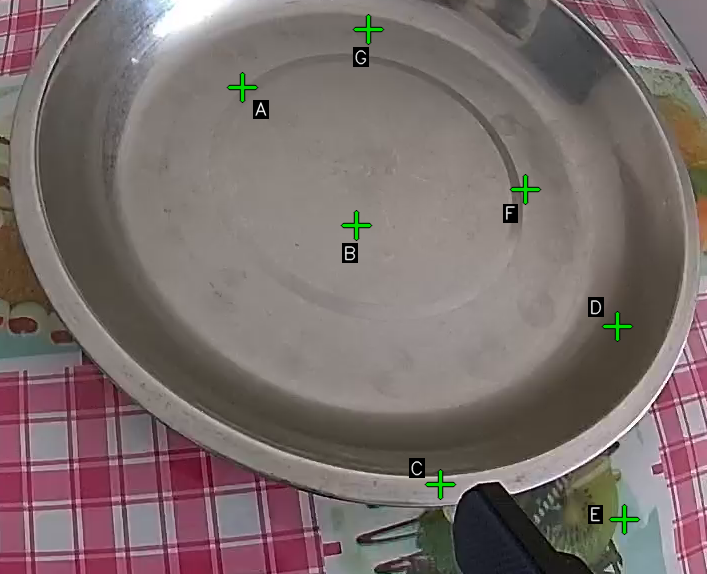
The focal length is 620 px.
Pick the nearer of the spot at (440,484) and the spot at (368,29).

spot at (440,484)

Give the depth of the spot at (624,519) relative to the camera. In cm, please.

17.8

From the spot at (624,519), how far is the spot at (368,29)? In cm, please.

20.6

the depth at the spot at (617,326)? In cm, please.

19.2

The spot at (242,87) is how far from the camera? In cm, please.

21.9

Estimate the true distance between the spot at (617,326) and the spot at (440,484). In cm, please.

9.3

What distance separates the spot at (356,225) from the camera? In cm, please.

20.2

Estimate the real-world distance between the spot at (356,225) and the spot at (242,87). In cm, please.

7.0

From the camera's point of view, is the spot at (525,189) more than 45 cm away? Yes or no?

no

